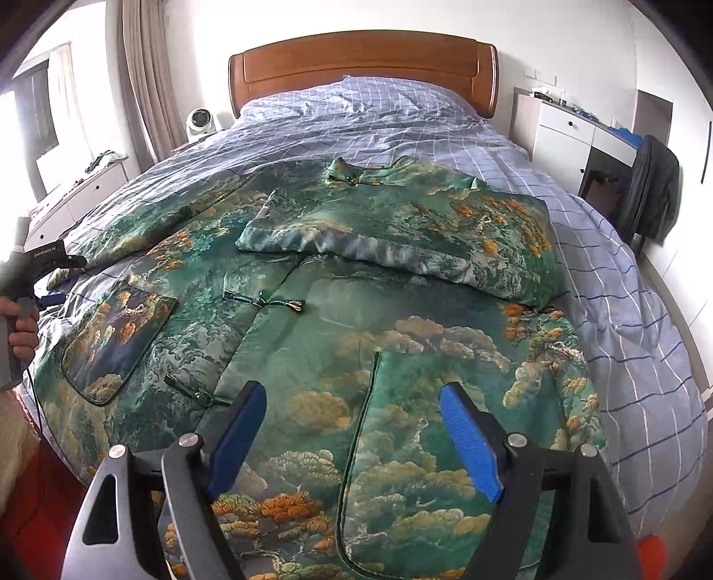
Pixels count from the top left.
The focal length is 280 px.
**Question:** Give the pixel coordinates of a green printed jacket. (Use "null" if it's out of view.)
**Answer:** (x=357, y=290)

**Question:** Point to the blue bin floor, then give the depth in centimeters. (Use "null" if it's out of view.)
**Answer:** null

